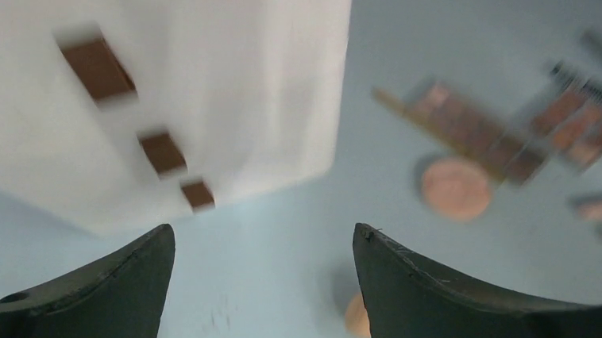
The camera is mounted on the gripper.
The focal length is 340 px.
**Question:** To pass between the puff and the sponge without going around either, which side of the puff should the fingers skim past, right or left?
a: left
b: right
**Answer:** a

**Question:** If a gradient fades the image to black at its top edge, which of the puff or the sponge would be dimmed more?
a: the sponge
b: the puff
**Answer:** b

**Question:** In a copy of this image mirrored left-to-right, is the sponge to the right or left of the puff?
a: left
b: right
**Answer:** b

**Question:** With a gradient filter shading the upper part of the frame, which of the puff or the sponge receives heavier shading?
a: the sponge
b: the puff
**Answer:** b

